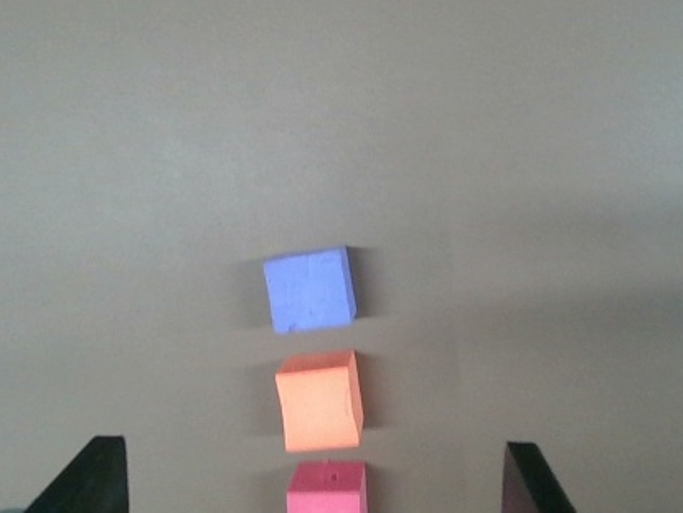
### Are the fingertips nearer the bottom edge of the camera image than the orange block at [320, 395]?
yes

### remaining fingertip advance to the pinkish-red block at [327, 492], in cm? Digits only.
34

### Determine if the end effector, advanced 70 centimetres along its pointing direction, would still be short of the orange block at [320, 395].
no

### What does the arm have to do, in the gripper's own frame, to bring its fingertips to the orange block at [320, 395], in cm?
left by 2, down by 9, forward by 33

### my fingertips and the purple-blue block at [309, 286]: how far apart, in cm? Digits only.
34

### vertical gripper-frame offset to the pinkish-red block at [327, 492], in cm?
down by 17

